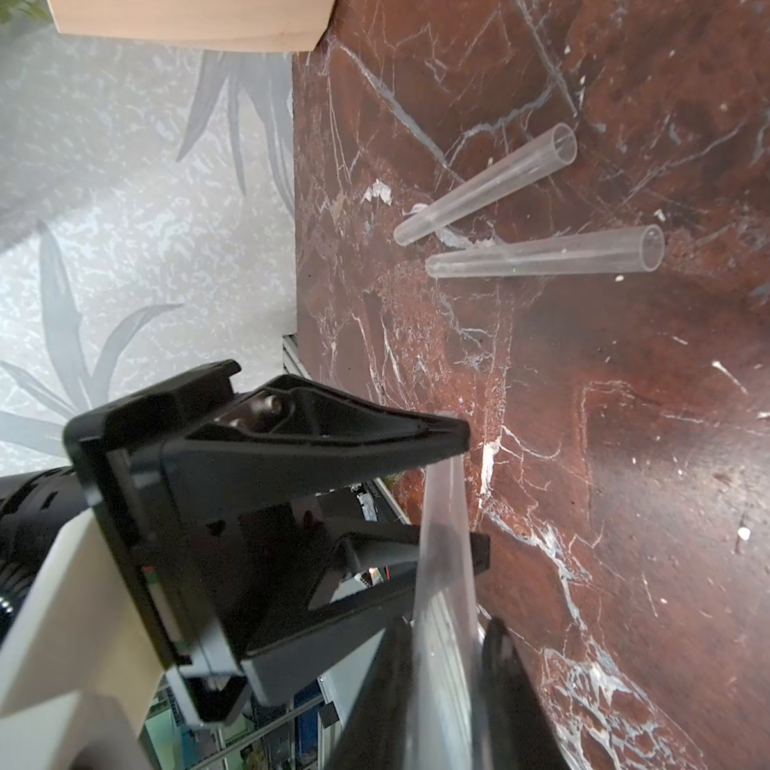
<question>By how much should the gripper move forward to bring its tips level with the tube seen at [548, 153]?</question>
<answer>roughly 14.1 centimetres</answer>
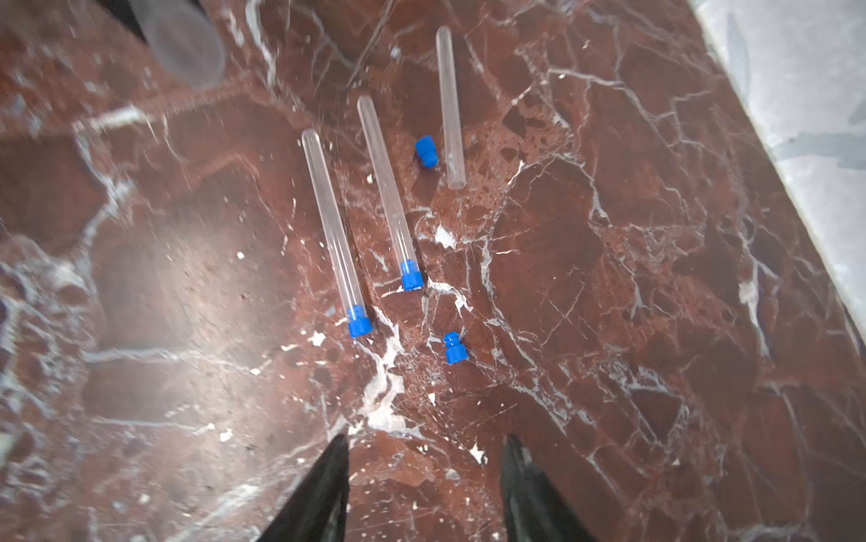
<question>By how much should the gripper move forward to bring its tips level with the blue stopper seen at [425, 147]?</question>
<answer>roughly 20.9 centimetres</answer>
